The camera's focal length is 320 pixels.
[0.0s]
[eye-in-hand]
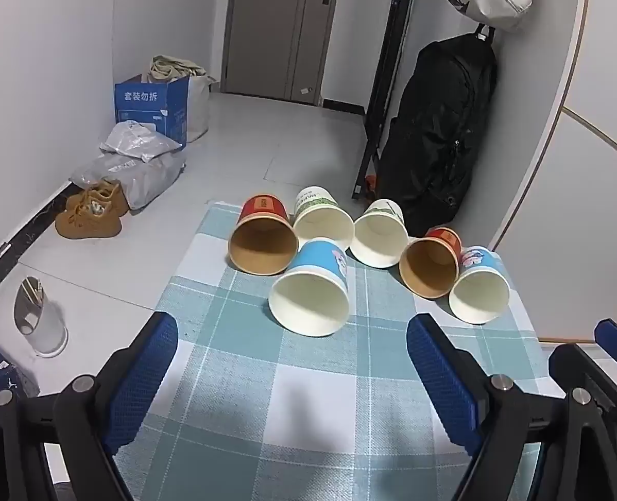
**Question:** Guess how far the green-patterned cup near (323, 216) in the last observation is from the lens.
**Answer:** 0.359 m

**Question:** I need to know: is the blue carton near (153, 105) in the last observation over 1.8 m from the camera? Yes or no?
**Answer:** no

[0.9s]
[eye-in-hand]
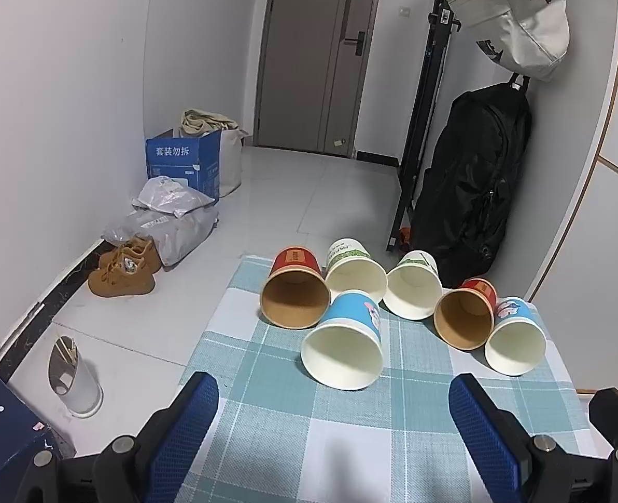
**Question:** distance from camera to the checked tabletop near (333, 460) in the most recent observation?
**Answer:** 0.210 m

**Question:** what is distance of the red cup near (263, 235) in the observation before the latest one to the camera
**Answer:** 0.366 m

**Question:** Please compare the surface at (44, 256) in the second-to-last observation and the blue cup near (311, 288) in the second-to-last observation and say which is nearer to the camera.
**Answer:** the blue cup near (311, 288) in the second-to-last observation

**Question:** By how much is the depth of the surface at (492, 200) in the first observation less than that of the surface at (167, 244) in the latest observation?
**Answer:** 0.528 m

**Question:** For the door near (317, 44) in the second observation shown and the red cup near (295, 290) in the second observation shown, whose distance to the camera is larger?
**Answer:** the door

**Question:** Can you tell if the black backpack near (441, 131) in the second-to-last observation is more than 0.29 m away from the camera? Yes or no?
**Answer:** yes

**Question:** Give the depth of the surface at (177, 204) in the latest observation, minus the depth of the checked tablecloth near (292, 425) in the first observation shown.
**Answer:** 0.998 m

